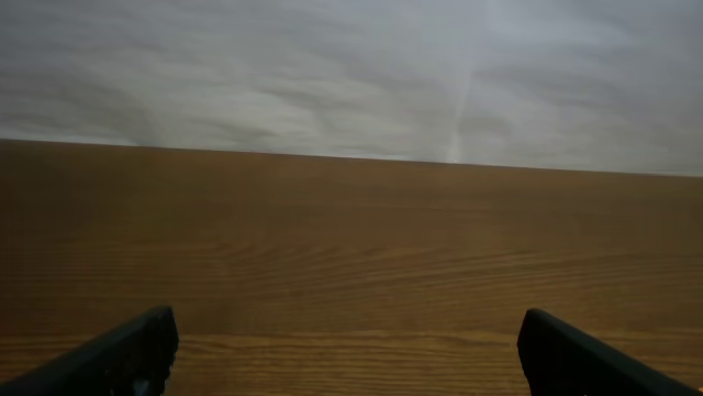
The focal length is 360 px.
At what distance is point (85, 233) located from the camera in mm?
395

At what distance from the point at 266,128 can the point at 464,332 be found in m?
0.449

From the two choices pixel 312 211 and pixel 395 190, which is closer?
pixel 312 211

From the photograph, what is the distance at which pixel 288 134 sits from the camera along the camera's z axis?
24.46 inches

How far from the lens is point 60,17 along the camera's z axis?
0.505 meters

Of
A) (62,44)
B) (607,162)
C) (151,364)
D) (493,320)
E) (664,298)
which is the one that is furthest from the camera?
(607,162)

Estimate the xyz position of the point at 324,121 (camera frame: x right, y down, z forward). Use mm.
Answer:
(-33, -133, 615)

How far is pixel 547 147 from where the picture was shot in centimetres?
67.4

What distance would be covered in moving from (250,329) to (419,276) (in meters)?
0.181

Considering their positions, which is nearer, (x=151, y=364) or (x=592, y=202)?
(x=151, y=364)

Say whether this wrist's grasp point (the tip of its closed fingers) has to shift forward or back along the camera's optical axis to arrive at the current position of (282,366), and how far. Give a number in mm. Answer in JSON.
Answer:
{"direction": "forward", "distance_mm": 181}

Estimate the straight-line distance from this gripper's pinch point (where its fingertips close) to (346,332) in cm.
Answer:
23.0

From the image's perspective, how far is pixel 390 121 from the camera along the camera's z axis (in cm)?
62.4

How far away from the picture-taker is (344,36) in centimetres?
54.9

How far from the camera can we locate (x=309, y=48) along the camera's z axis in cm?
55.4

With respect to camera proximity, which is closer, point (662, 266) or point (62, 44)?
point (662, 266)

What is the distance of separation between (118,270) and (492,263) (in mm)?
404

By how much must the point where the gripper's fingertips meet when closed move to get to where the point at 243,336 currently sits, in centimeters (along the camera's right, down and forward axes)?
(-8.5, 8.0, 20.3)

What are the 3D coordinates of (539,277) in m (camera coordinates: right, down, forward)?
(0.223, 0.089, 0.401)

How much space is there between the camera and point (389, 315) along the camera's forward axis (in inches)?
13.16

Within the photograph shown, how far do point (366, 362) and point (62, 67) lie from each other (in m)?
0.611

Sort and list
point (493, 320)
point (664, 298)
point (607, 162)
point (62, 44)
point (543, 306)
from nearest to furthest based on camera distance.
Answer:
point (493, 320) → point (543, 306) → point (664, 298) → point (62, 44) → point (607, 162)

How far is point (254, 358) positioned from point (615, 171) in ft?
2.552

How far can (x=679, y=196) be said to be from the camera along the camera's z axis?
63.9 centimetres

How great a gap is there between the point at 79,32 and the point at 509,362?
685 millimetres

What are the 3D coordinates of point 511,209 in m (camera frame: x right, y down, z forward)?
(0.253, 0.016, 0.535)

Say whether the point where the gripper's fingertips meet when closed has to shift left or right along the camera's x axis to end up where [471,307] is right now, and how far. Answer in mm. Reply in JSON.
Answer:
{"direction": "right", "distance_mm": 126}
